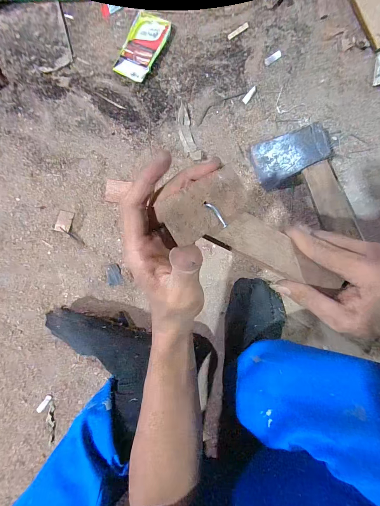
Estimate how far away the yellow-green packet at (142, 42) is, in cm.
41.3
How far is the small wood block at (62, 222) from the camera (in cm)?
42.4
